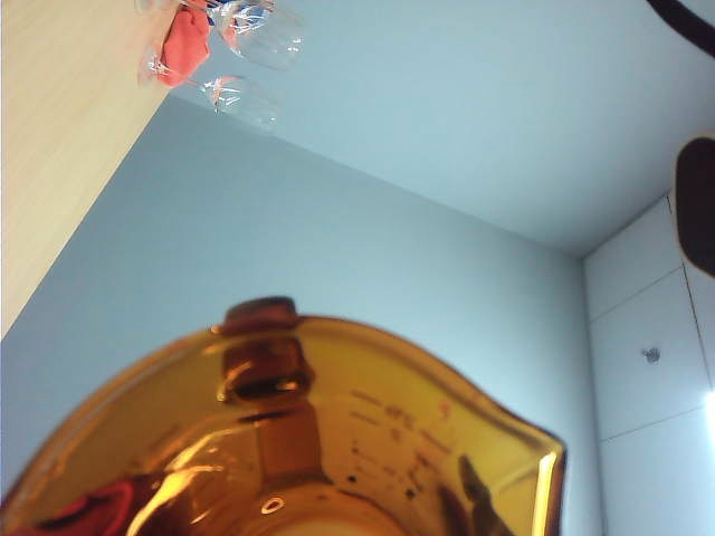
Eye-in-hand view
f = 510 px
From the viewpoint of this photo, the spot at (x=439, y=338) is 2.26m away.
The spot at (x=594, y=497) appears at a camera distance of 2.14m.
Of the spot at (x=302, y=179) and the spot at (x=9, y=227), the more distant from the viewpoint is the spot at (x=302, y=179).
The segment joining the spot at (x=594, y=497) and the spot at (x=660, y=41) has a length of 1.84m.
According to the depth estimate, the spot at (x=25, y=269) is 0.61m from the camera.
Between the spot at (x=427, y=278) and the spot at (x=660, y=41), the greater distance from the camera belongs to the spot at (x=427, y=278).
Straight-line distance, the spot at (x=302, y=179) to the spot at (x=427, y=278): 0.78m.
